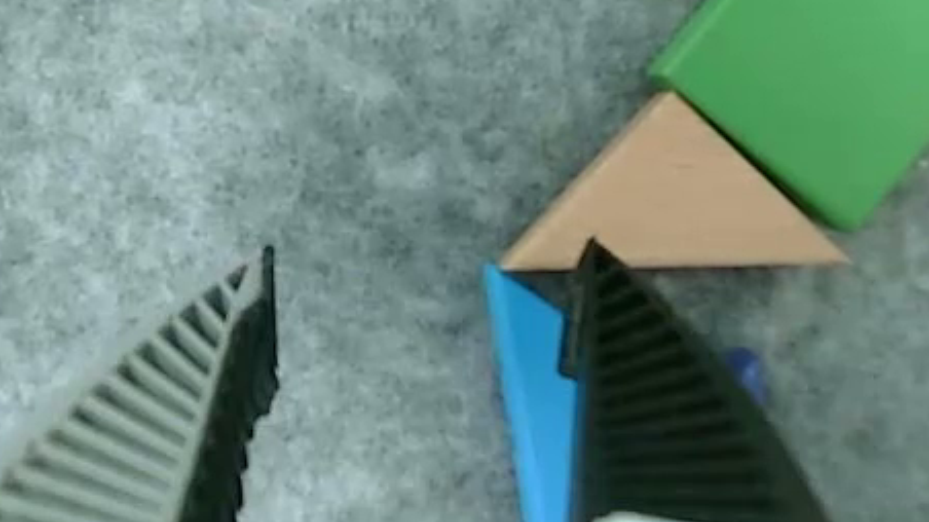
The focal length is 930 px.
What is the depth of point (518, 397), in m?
0.132
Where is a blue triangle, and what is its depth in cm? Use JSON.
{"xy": [533, 416], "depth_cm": 13.2}
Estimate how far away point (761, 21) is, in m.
0.126
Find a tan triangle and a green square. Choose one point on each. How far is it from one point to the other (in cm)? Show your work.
Tan triangle: at (681, 200), depth: about 12.8 cm
Green square: at (833, 48), depth: about 12.6 cm
Gap in the image plane: about 2.9 cm
Depth gap = 12.8 - 12.6 = 0.2 cm
Distance = sqrt(gap in the image plane^2 + depth gap^2) = sqrt(2.9^2 + 0.2^2) = 2.9 cm
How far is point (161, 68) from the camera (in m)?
0.136
